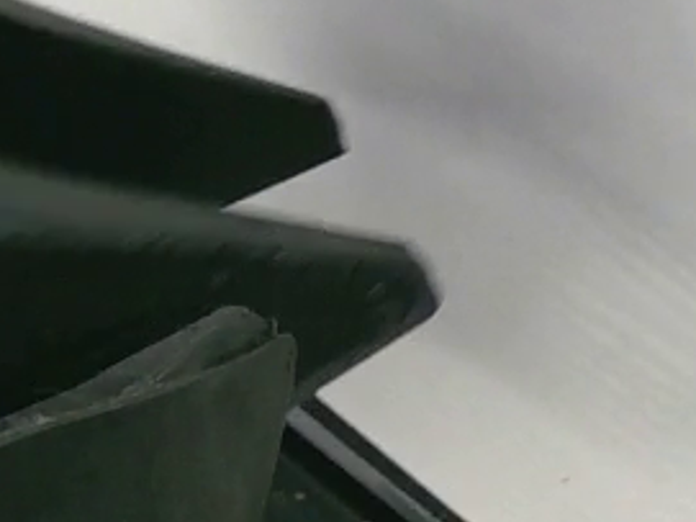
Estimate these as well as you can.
**Question:** Which is further into the scene, the spot at pixel [157, 477] or the spot at pixel [455, 201]?
**Answer:** spot at pixel [455, 201]

**Question:** Which is more close to camera, the spot at pixel [363, 435] or the spot at pixel [109, 474]?
**Answer:** spot at pixel [109, 474]

**Question:** Let me know the depth of the spot at pixel [55, 451]. [metres] Round it. Number only.
**Answer:** 0.10

**Question:** Report the depth value at the spot at pixel [568, 325]. [metres] Round it. Number only.
**Answer:** 0.29

